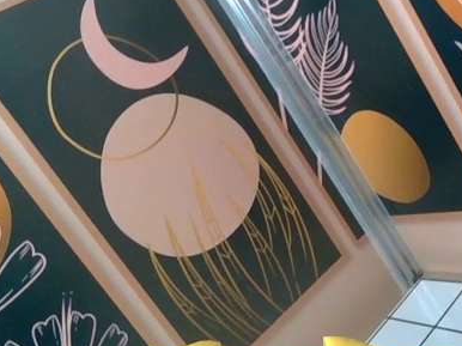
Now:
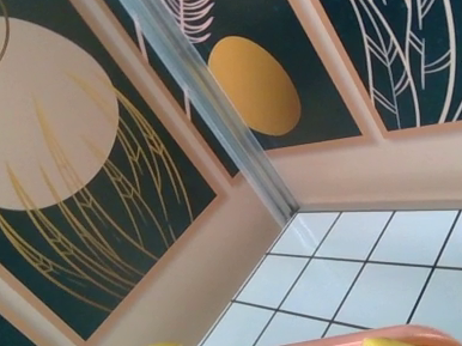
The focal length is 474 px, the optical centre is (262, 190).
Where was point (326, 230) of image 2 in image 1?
[451, 301]
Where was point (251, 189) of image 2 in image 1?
[376, 252]
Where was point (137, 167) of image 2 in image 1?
[271, 224]
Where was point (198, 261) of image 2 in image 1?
[320, 318]
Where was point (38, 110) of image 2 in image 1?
[194, 171]
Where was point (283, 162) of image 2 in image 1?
[408, 228]
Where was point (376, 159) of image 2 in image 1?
out of view
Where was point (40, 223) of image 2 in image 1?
[186, 269]
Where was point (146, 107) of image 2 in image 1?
[283, 170]
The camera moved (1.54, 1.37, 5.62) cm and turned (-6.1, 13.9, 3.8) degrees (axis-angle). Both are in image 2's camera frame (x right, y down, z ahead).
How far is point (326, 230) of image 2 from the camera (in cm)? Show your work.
Same point in image 1: (451, 301)
Lens distortion: small
With the camera's turn undone = (451, 301) rotated by (6.1, -13.9, -3.8) degrees = (330, 235)
Disparity in y = 235 - 230 = 5 px, too small to triangulate
Depth by eye ~ 75.1 cm
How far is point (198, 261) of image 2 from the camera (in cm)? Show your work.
Same point in image 1: (320, 318)
Lens distortion: small
With the camera's turn undone = (320, 318) rotated by (6.1, -13.9, -3.8) degrees = (211, 265)
Disparity in x = 211 - 198 = 13 px
Pixels from centre = 211 - 262 = -51 px
Depth = (focal length * move right - pixels from centre * move ahead) / disparity = (474 * 1.54 - (-51) * 5.62) / 13 = (729.96 - (-286.62)) / 13 = 1016.58 / 13 = 78.2 cm
